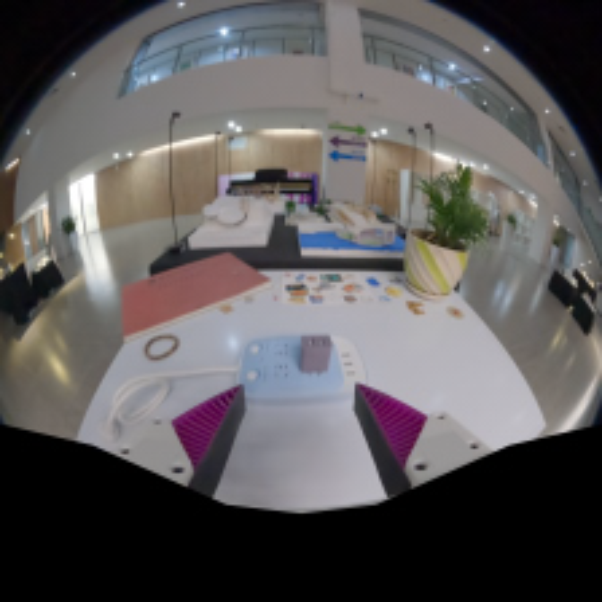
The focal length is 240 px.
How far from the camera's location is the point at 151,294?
51.4 cm

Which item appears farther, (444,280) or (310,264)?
(310,264)

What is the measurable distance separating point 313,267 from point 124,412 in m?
0.70

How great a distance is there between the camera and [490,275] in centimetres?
289.9

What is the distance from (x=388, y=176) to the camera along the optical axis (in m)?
5.12

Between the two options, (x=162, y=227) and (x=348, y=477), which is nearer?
(x=348, y=477)

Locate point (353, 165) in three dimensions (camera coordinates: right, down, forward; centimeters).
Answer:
(80.3, -206.5, 311.9)

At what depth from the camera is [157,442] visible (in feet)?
0.24

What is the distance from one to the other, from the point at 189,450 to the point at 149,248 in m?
4.08

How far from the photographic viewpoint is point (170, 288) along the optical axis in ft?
1.77

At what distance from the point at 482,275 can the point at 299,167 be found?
14.808 feet

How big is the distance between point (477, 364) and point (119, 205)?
7.64 meters

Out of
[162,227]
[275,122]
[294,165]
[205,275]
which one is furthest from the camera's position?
[294,165]

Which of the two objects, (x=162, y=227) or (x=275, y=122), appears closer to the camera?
(x=275, y=122)

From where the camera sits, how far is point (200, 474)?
64mm

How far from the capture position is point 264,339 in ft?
1.19

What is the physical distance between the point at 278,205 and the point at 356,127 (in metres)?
2.63

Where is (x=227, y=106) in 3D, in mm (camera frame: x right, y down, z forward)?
(-1169, -3059, 2573)

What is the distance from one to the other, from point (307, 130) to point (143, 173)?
14.468 feet

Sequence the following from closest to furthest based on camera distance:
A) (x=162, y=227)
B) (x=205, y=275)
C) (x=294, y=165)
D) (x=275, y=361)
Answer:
(x=275, y=361) → (x=205, y=275) → (x=162, y=227) → (x=294, y=165)

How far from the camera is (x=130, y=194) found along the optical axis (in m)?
4.68

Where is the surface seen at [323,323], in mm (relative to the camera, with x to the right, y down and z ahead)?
(45, 47, 459)

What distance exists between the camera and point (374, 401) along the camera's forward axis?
0.12m
